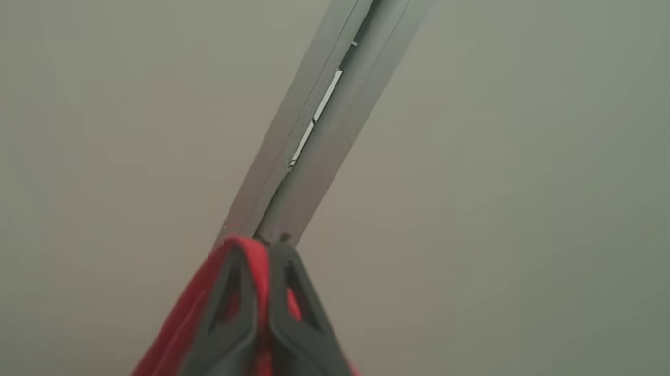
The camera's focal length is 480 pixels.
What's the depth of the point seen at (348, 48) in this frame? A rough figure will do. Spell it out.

Three hundred eighty-four millimetres.

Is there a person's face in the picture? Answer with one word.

No

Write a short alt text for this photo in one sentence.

A gripper with red fabric in front of a plain pale surface crossed by a slanted grey strip.

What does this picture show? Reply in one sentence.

Dark gripper fingers and bright red cloth appear at the bottom, with a grey slotted strip running diagonally across a plain pale background above them.

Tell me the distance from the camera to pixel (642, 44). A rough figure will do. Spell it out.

Four hundred fifty-five millimetres.

